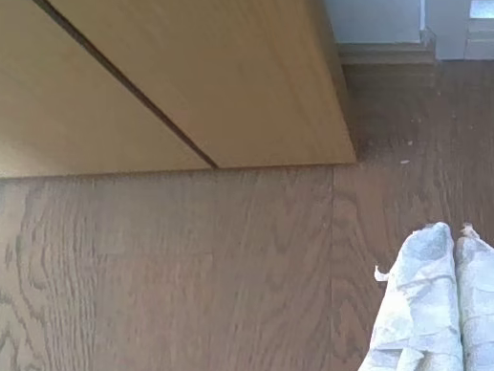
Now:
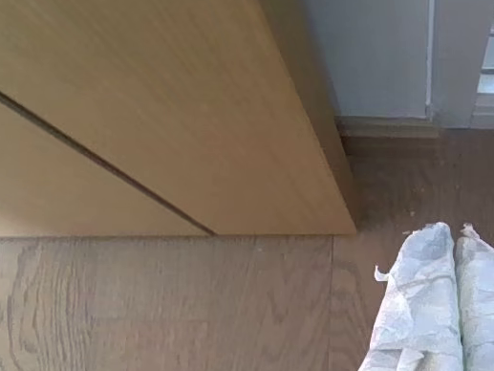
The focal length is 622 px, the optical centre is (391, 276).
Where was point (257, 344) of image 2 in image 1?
[261, 274]
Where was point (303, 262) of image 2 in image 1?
[304, 193]
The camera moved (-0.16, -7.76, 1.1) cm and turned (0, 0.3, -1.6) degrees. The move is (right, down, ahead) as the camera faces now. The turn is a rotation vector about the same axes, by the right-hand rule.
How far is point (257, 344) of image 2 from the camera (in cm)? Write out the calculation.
Same point in image 1: (261, 274)
Lens distortion: small
Corrected for the turn = (261, 274) rotated by (0, -0.3, 1.6) degrees = (258, 270)
Disparity in y = 270 − 344 = -74 px
Pixels from centre = 270 − 276 = -6 px
Depth = (focal length × move down − pixels from centre × move ahead) ÷ disparity = (622 × (-7.76) − (-6) × 1.1) ÷ (-74) = (-4826.72 − (-6.6)) ÷ (-74) = -4820.12 ÷ (-74) = 65.1 cm
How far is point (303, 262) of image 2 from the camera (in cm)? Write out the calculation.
Same point in image 1: (304, 193)
Lens distortion: small
Corrected for the turn = (304, 193) rotated by (0, -0.3, 1.6) degrees = (303, 190)
Disparity in y = 190 − 262 = -72 px
Pixels from centre = 190 − 276 = -86 px
Depth = (focal length × move down − pixels from centre × move ahead) ÷ disparity = (622 × (-7.76) − (-86) × 1.1) ÷ (-72) = (-4826.72 − (-94.6)) ÷ (-72) = -4732.12 ÷ (-72) = 65.7 cm
